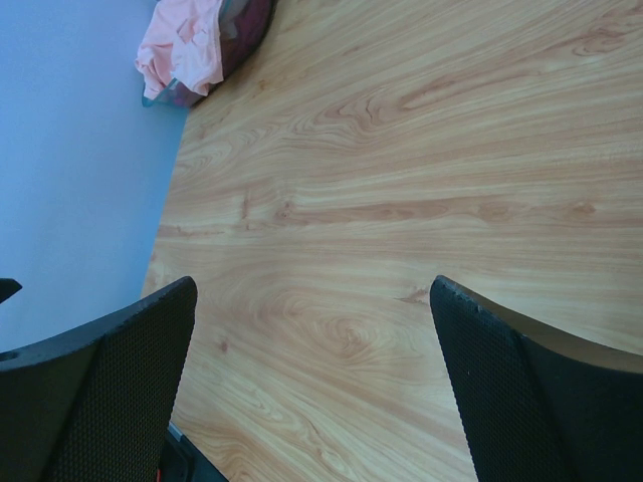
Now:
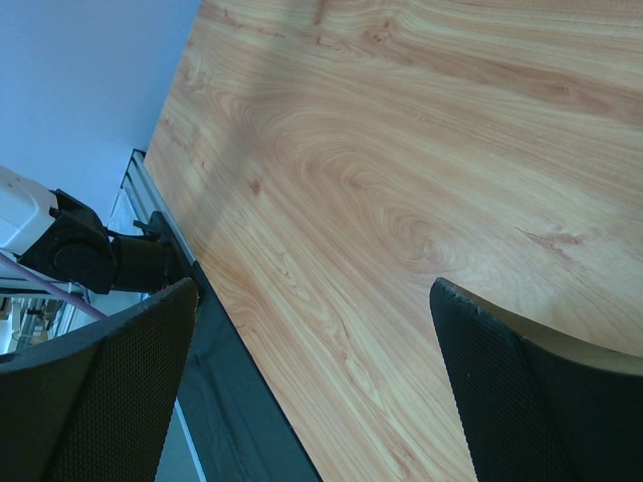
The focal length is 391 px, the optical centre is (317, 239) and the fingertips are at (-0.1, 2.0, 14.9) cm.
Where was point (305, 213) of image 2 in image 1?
[265, 349]
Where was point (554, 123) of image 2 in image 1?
[391, 230]
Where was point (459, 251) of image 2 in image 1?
[369, 328]
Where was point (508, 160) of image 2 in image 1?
[376, 259]
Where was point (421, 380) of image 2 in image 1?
[375, 437]
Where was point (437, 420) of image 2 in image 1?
[395, 464]
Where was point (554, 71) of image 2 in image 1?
[380, 203]
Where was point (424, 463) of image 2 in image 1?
out of view
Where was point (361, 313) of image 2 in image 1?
[322, 408]
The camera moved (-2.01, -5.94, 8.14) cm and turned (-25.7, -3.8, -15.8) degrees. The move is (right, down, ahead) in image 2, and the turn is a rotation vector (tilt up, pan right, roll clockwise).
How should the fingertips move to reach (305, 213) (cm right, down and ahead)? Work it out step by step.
In image 1: (265, 349)
Lens distortion: small
Corrected for the turn = (265, 349) rotated by (25.7, 3.8, 15.8) degrees = (289, 158)
Shift in y = 158 - 213 = -55 px
Pixels from centre = 158 - 239 = -81 px
Depth = (focal length * move down - pixels from centre * move ahead) / shift = (391 * (-5.94) - (-81) * 8.14) / (-55) = (-2322.54 - (-659.34)) / (-55) = -1663.2 / (-55) = 30.2 cm
Right of the camera = (x - centre x) * depth / focal length = (305 - 317) * 30.2 / 391 = -0.9 cm
Down from the camera = (y - centre y) * depth / focal length = (213 - 239) * 30.2 / 391 = -2.0 cm
Offset = (right, down, depth) - fingertips = (-0.9, -2.0, 30.2) - (-0.1, 2.0, 14.9) = (-0.8, -4.0, 15.3) cm
Between the fingers? no
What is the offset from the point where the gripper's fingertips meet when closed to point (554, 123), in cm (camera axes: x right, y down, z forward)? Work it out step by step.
In image 1: (391, 230)
Lens distortion: small
Corrected for the turn = (391, 230) rotated by (25.7, 3.8, 15.8) degrees = (454, 69)
Shift in x = 454 - 554 = -100 px
Pixels from centre = 454 - 317 = 137 px
Depth = (focal length * move right - pixels from centre * move ahead) / shift = (391 * (-2.01) - 137 * 8.14) / (-100) = (-785.91 - 1115.18) / (-100) = -1901.09 / (-100) = 19.0 cm
Right of the camera ~ 11.7 cm
Down from the camera ~ -5.7 cm
Offset = (right, down, depth) - fingertips = (11.7, -5.7, 19.0) - (-0.1, 2.0, 14.9) = (11.8, -7.7, 4.1) cm
Between the fingers? no
